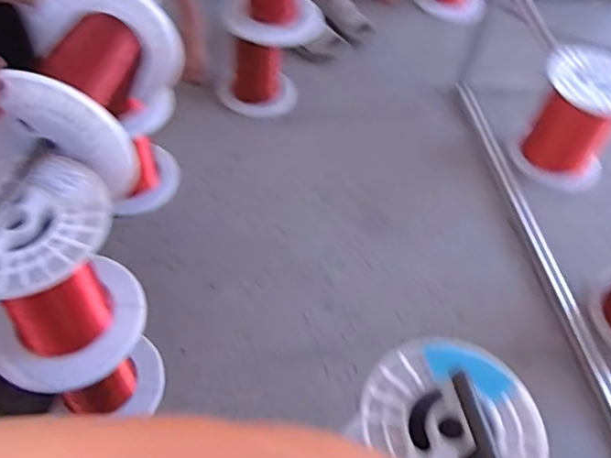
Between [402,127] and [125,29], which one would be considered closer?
[125,29]

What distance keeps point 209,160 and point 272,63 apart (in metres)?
0.295

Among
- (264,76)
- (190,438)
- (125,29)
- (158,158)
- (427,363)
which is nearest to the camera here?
(190,438)

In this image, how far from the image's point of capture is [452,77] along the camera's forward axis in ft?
4.815

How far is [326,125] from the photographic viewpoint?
55.42 inches

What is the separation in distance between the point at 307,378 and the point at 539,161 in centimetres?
75.2

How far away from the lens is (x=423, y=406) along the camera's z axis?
54.9cm

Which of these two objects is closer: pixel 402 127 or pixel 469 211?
pixel 469 211

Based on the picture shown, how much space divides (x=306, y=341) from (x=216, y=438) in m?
0.750

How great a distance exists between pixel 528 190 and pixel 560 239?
5.34 inches

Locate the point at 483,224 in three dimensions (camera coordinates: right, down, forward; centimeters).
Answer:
(38.3, -0.9, 122.6)

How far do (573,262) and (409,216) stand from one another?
34.8 cm

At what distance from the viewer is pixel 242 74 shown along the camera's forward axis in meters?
1.371

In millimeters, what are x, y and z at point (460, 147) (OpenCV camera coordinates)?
(369, -193, 1354)

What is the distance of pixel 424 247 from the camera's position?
1.172m

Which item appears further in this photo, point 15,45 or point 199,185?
point 199,185

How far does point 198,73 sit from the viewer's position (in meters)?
1.368

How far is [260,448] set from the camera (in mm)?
325

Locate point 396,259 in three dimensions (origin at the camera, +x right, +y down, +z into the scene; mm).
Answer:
(184, 62, 1153)

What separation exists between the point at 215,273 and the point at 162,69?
45.3 cm

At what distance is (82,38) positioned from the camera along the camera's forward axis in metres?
0.756

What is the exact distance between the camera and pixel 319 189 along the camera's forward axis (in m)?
1.243

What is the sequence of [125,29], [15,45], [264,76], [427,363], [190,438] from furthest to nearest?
[264,76]
[15,45]
[125,29]
[427,363]
[190,438]
